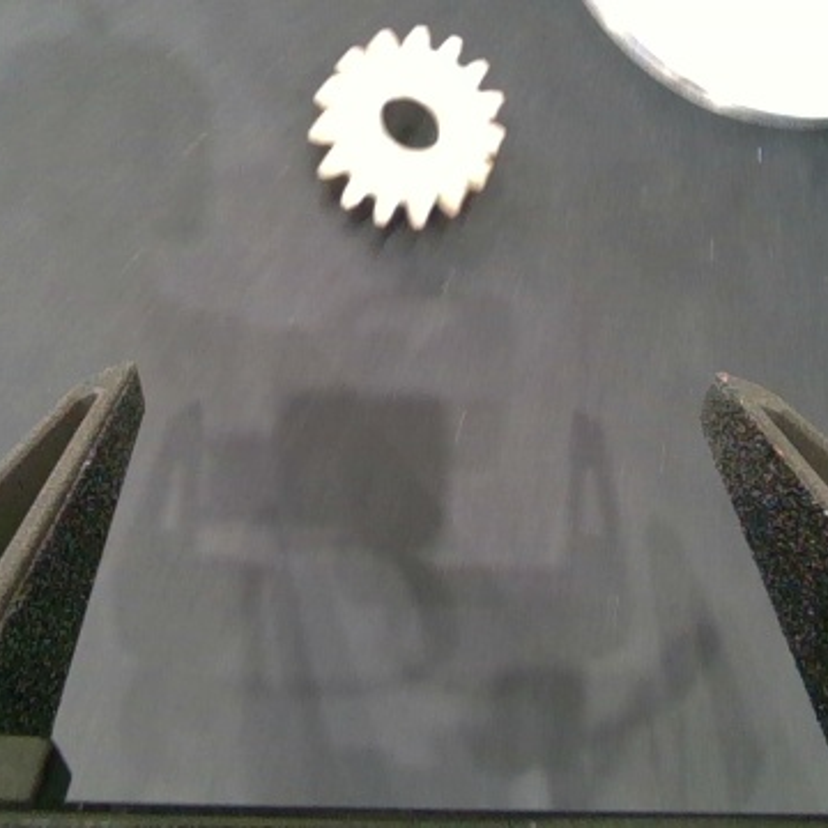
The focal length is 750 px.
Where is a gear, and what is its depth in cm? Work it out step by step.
Pixel: (415, 157)
Endpoints: (336, 68), (480, 189)
Size in the image = sqrt((480 - 336)**2 + (189 - 68)**2) = 188 px
Actual size ~ 4.2 cm
Depth = focal length * actual size / size in the image = 750 * 4.2 / 188 = 16.8 cm
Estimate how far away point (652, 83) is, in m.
0.197
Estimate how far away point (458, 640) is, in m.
0.192
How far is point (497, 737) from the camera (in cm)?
19.3
